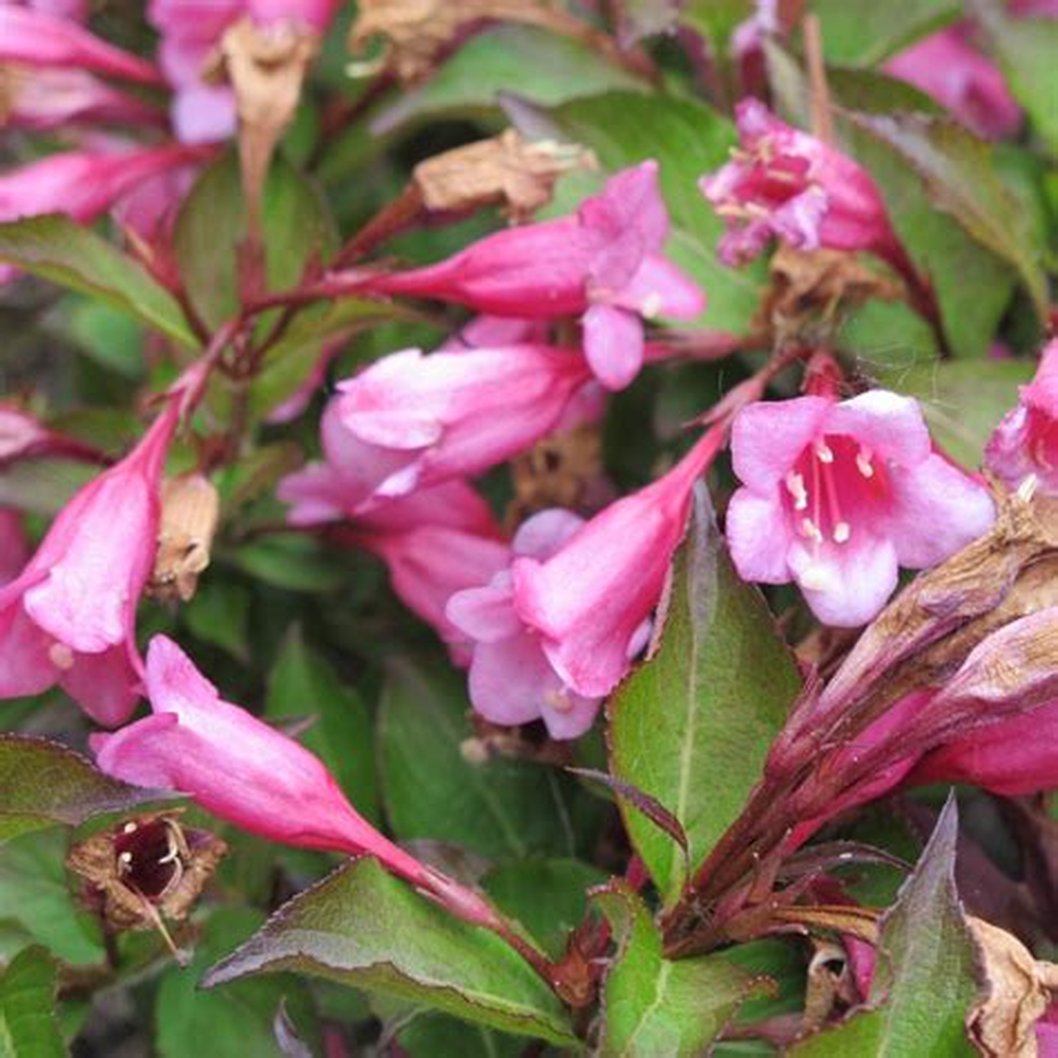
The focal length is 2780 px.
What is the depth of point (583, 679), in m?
0.263
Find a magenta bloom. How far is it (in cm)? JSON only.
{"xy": [237, 766], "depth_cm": 25.5}
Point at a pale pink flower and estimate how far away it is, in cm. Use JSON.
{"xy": [572, 273], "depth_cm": 29.0}
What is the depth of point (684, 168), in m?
0.323
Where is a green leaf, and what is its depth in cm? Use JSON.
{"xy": [699, 706], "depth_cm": 25.9}
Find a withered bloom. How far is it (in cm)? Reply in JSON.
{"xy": [146, 869], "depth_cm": 25.9}
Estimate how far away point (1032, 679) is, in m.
0.239
